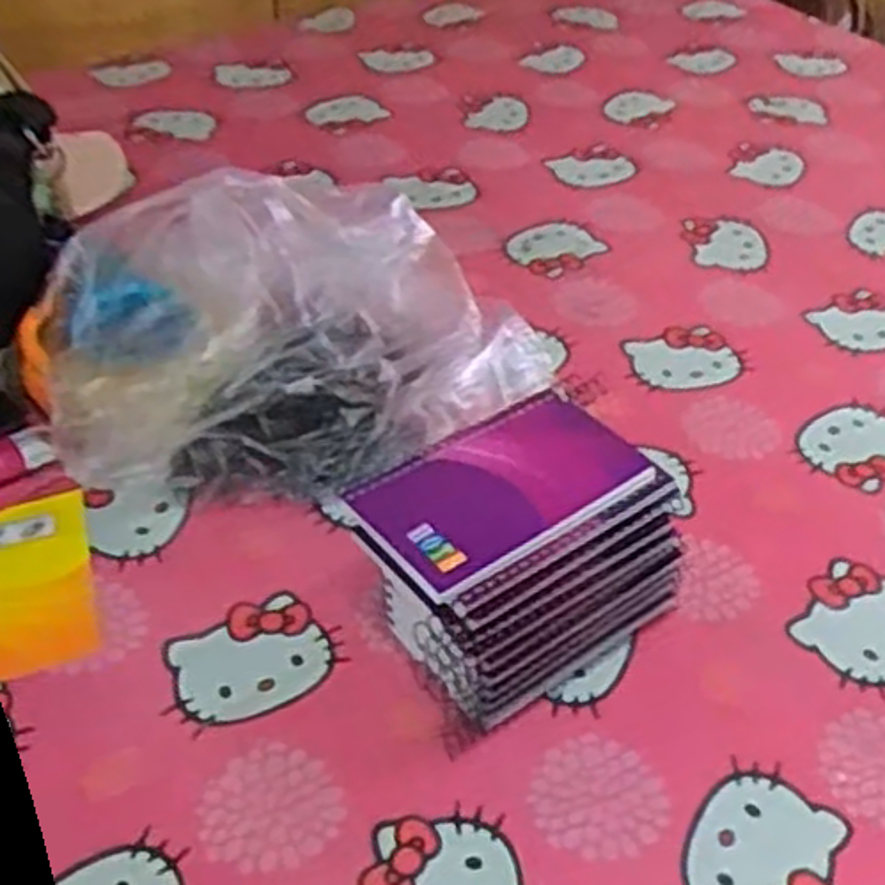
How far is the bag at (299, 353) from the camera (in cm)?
74.0
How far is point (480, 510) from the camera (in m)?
0.539
